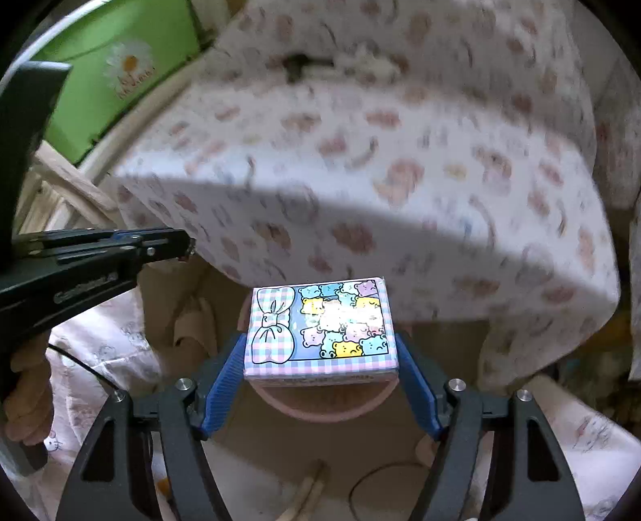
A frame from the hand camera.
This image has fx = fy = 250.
**Question:** Work out how far pixel (375, 330) is from the camera's viewpoint. I need it in m. A rough figure will do.
**Answer:** 0.11 metres

**Question:** Work out how far pixel (147, 162) is from the camera's viewpoint. I need it in m. A rough figure will do.
**Answer:** 0.22 metres

**Question:** Work out how far pixel (471, 329) is from the camera's viewpoint. I need it in m. A rough figure will do.
**Answer:** 0.47 metres

**Question:** Work out how far pixel (288, 209) is from the camera's viewpoint. I need it in m. A rough figure will do.
**Answer:** 0.17 metres

**Question:** Work out how far pixel (370, 174) is from the camera's viewpoint. I need it in m. A rough figure will do.
**Answer:** 0.16 metres

**Question:** Work out how far pixel (133, 192) is from the camera's viewpoint. I need it in m. A rough figure will do.
**Answer:** 0.25 metres

**Question:** Tell me how far into the scene pixel (425, 445) sits, measured from the camera. I need it in m. A rough figure will do.
**Answer:** 0.38 metres

**Question:** How far would I have to move to get from pixel (425, 445) to pixel (471, 329) in a straight line? I need it in m. A rough figure will do.
**Answer:** 0.28 metres

